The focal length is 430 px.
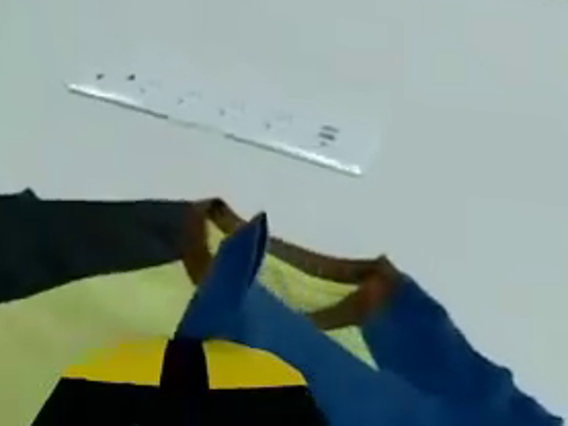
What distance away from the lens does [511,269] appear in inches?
11.20

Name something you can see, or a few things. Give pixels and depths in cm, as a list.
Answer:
- brown collar (195,234): 28.2 cm
- long white flat strip (224,117): 36.4 cm
- blue sleeve (398,379): 22.7 cm
- bench (419,62): 44.0 cm

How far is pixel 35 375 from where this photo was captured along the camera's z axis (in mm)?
207

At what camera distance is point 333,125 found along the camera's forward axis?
366 mm

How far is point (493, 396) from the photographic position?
0.221 meters

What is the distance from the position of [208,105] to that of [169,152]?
67mm

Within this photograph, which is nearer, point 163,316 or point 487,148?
point 163,316

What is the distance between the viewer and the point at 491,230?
0.305 meters

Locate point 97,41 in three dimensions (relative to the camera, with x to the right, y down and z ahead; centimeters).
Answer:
(-21.3, -19.8, 44.2)

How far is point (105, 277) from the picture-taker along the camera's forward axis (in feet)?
0.840

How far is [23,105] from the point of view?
0.363 metres

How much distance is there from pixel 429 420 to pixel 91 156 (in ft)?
1.016

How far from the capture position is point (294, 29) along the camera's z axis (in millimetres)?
470

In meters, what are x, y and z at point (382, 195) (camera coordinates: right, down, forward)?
(0.074, -0.011, 0.321)

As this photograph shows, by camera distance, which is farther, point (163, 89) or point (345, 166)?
point (163, 89)

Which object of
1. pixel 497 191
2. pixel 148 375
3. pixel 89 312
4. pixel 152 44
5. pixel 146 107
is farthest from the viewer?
pixel 152 44

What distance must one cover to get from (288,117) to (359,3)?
26.7 centimetres

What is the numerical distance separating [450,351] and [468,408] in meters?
0.038
